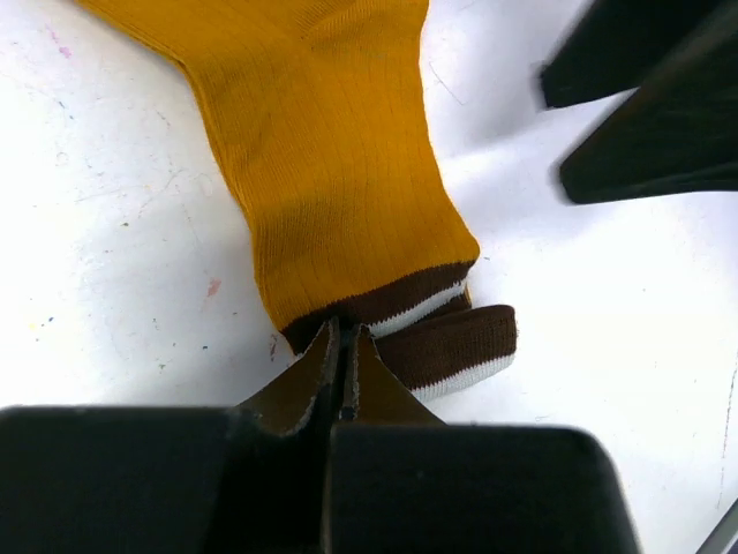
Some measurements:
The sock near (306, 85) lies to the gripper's left.
